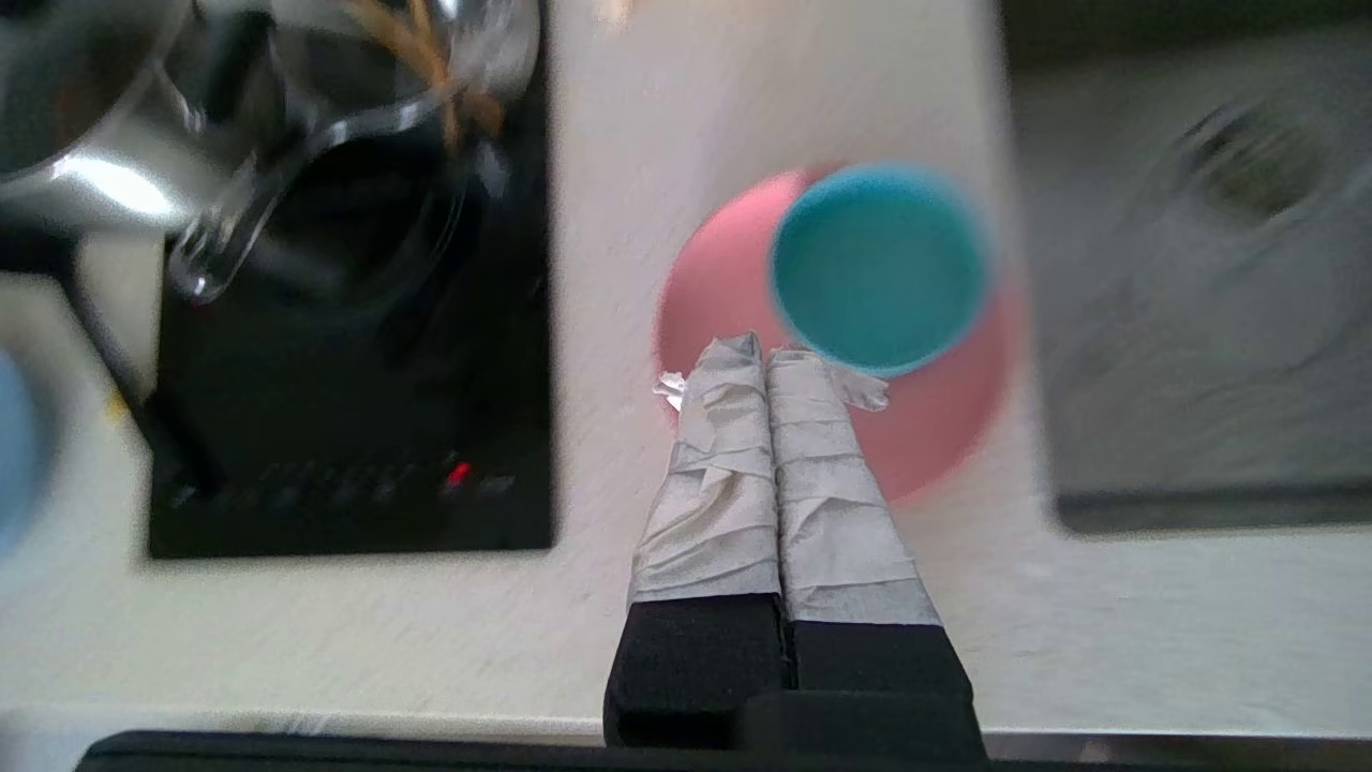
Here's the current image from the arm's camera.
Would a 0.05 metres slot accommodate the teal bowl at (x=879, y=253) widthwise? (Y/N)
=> N.
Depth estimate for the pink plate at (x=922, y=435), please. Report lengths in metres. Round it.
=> Somewhere near 0.38 metres.
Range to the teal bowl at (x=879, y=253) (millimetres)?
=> Roughly 379 millimetres from the viewpoint.
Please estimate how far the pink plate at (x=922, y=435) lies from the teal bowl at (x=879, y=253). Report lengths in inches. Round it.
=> Close to 4 inches.
